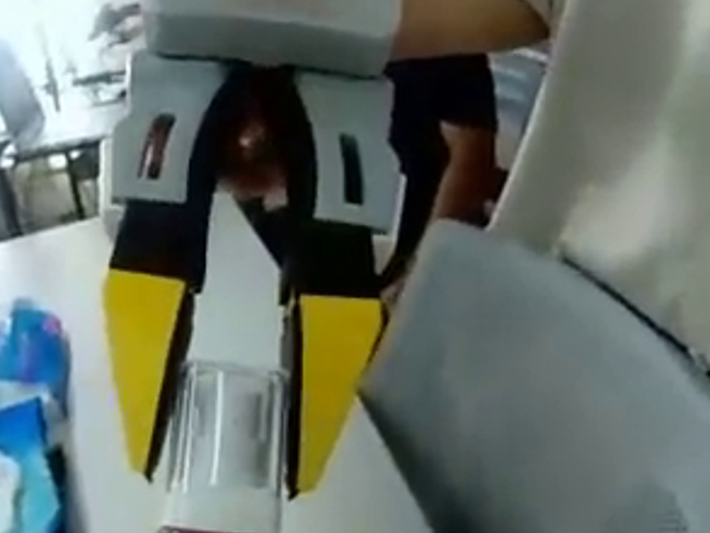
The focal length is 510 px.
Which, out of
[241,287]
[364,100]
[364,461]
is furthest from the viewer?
[241,287]

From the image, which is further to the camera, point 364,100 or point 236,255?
point 236,255

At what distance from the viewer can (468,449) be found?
324 millimetres

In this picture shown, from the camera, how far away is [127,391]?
10.3 centimetres

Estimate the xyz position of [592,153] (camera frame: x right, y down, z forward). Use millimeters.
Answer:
(153, -77, 295)

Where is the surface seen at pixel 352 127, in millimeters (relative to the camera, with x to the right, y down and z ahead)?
(1, -43, 155)

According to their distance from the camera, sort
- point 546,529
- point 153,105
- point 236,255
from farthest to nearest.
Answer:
point 236,255, point 546,529, point 153,105

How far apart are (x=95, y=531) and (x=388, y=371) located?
0.246 m

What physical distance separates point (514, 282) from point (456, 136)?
0.683 m

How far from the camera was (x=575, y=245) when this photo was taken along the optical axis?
0.307 m

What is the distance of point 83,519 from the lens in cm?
27.2

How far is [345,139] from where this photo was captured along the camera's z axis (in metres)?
0.153

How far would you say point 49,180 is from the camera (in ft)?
8.666

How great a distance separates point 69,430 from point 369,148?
33.8cm

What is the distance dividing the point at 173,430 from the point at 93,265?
0.557m

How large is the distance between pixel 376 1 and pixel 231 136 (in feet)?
0.220

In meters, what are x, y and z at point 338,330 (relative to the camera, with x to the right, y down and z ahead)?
(-0.004, 0.015, 0.122)

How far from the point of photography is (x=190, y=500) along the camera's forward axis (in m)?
0.094

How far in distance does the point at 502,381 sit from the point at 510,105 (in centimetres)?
175.2

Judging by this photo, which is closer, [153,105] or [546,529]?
[153,105]

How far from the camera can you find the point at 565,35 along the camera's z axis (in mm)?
295

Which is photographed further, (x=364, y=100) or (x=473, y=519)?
(x=473, y=519)

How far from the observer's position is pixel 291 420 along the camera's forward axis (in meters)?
0.113
